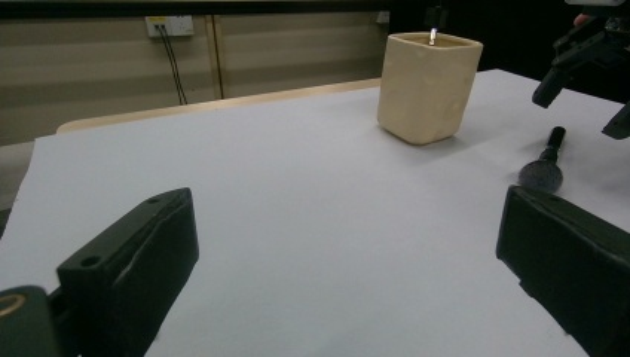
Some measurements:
[request] After turning the image a quarter turn clockwise, would the thick makeup brush located at (x=541, y=173) sit above or below the white wall socket located at (x=177, y=24)?
[reply] Below
[request] If a sonar at the camera pinged, whose echo would come back last, the cream square cup located at (x=430, y=70) or the white wall socket located at (x=177, y=24)?
[reply] The white wall socket
[request] If a grayscale depth render shows close things white and distant things black, which would be whiter, the thick makeup brush located at (x=541, y=173) or the white wall socket located at (x=177, y=24)?
[reply] The thick makeup brush
[request] Taking the top-left corner as the origin, which would have the maximum y pixel coordinate, the thick makeup brush located at (x=541, y=173) or the white wall socket located at (x=177, y=24)?
[reply] The thick makeup brush
[request] Treating the picture as a map oriented with south at the top, which is further south: the thick makeup brush located at (x=541, y=173) or the white wall socket located at (x=177, y=24)?
[reply] The white wall socket
[request] Looking at this photo, which side of the white wall socket located at (x=177, y=24) holds the thick makeup brush located at (x=541, y=173), left or right?
[reply] Right
